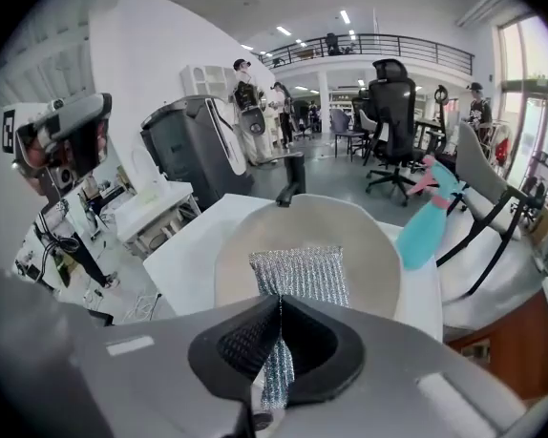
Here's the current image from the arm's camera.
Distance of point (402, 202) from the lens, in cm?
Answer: I'd say 108.7 cm.
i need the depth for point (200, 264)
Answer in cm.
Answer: Point (200, 264) sits about 34.0 cm away.
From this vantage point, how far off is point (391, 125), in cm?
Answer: Roughly 85.7 cm from the viewpoint.
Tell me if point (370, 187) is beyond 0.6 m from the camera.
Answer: Yes.
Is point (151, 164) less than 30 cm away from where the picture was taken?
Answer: No.
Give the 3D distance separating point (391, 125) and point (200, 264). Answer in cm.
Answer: About 154.3 cm, straight-line.
